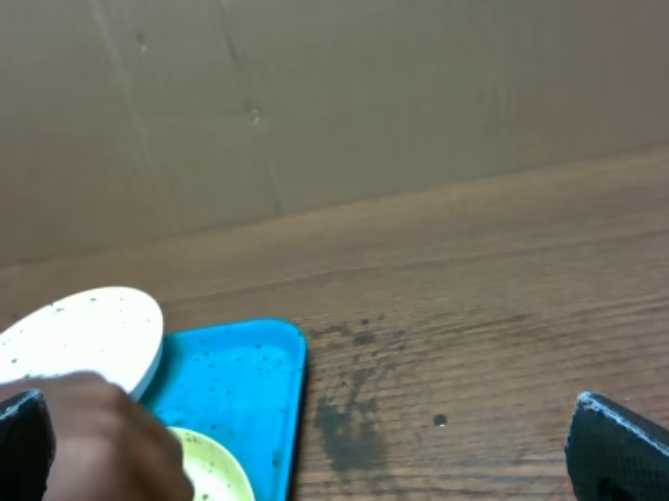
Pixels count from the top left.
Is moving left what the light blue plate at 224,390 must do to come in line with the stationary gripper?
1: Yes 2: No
2
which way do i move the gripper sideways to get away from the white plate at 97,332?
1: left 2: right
2
